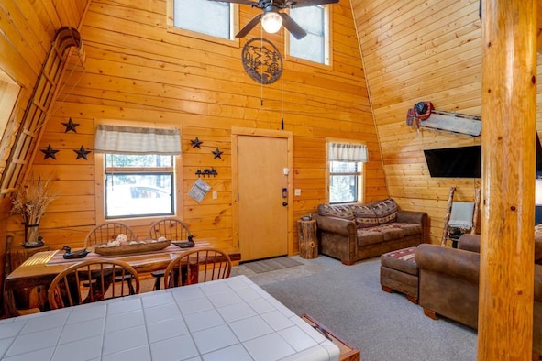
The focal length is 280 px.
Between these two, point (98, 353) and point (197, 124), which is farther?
point (197, 124)

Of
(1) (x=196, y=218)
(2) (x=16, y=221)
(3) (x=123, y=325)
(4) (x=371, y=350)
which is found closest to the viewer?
(3) (x=123, y=325)

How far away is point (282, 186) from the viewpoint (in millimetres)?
4865

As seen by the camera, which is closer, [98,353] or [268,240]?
[98,353]

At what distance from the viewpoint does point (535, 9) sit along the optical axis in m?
1.53

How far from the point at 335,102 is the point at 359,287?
3.38m

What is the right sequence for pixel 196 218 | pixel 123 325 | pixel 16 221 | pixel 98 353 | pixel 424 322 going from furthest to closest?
pixel 196 218 → pixel 16 221 → pixel 424 322 → pixel 123 325 → pixel 98 353

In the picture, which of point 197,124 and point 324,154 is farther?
point 324,154

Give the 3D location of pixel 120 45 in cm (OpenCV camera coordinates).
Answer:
(-196, -176, 369)

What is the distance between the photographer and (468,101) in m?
4.37

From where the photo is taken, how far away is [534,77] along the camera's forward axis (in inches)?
60.0

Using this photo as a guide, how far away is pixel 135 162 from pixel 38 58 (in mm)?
1607

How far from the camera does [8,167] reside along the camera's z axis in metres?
2.51

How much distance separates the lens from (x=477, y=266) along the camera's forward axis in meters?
2.30

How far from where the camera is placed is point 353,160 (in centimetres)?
559

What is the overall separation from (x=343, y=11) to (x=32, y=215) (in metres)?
5.76

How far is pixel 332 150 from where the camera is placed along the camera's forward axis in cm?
535

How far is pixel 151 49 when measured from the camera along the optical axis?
3.87 meters

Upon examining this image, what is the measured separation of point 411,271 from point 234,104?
329 centimetres

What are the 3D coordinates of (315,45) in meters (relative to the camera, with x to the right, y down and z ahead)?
(0.81, -2.49, 5.26)

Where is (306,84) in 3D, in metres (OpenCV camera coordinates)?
(0.63, -1.71, 5.08)

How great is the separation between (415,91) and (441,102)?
46 centimetres

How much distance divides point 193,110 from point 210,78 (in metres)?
0.57
